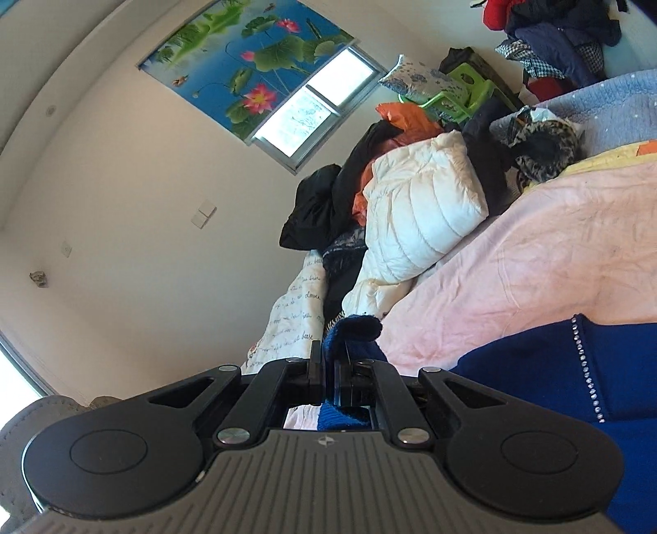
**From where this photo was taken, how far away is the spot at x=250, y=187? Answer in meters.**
1.87 meters

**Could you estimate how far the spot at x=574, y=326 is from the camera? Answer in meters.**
0.24 meters

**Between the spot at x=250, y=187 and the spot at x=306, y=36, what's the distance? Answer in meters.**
1.25 meters

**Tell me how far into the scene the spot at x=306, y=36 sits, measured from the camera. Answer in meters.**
1.75 meters

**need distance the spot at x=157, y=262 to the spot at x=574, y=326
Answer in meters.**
2.09 meters

